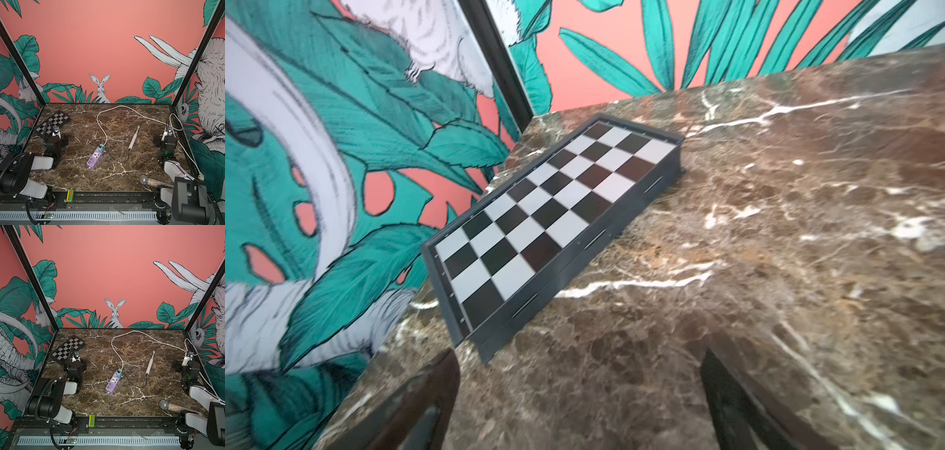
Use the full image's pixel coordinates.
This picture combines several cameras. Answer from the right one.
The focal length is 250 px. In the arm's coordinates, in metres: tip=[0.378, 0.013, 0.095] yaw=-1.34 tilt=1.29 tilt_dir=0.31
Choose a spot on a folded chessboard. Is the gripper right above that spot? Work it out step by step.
Folded chessboard: at (555, 218)
Spot straight below the gripper: (618, 412)
Error right in the image ≈ -0.034 m
Error up in the image ≈ 0.127 m
Image right, in the arm's axes = (cos(yaw), sin(yaw)) = (cos(-1.34), sin(-1.34)) = (0.229, -0.973)
Image up, in the arm's axes = (-sin(yaw), cos(yaw)) = (0.973, 0.229)
Move = error right · image right + error up · image up = -0.034 · (0.229, -0.973) + 0.127 · (0.973, 0.229) = (0.116, 0.062) m
New position = tip + move = (0.378, 0.013) + (0.116, 0.062) = (0.494, 0.075) m
Distance to move = √(0.116² + 0.062²) = 0.132 m
Lined up (within 0.02 m)? 0.132 ≥ 0.02, so no
